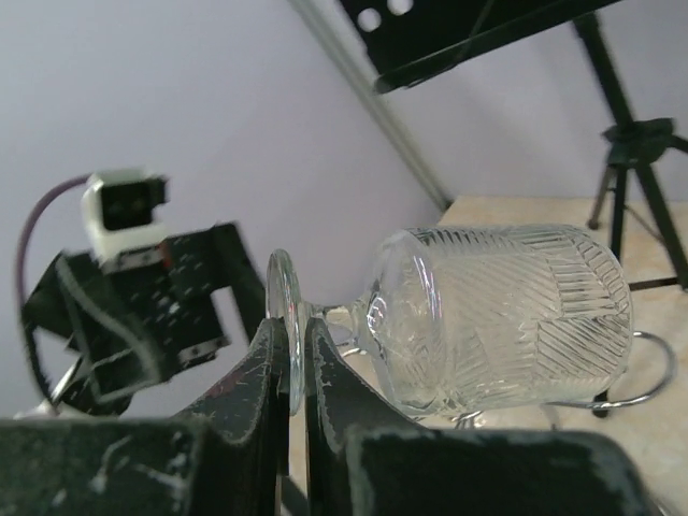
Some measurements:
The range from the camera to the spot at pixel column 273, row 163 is 91 cm.
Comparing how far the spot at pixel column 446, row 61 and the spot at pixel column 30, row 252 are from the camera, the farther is the spot at pixel column 30, row 252.
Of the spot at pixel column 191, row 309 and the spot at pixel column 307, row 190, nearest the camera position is the spot at pixel column 191, row 309.
